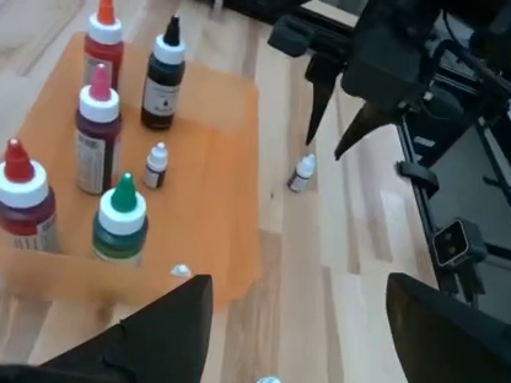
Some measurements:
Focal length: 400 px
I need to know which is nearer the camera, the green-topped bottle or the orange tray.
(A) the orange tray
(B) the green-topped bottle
B
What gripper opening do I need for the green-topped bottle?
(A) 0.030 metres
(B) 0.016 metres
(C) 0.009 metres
A
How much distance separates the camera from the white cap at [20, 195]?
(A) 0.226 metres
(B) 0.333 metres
A
